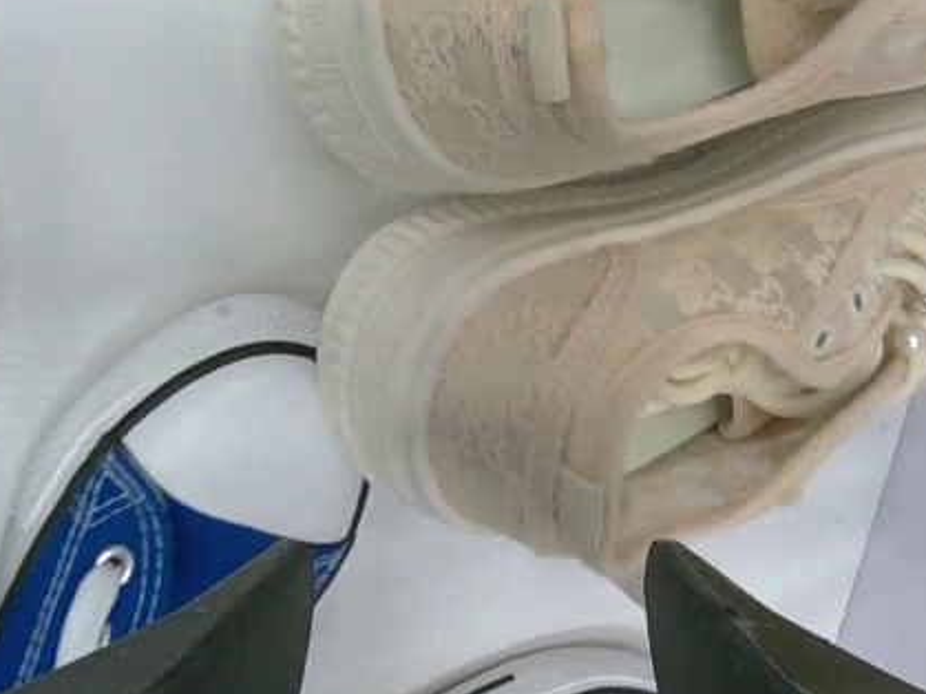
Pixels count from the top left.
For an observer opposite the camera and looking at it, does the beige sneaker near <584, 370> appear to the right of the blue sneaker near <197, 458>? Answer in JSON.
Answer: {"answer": "no"}
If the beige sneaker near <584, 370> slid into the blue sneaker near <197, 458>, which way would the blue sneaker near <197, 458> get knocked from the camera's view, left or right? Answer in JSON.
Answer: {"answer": "left"}
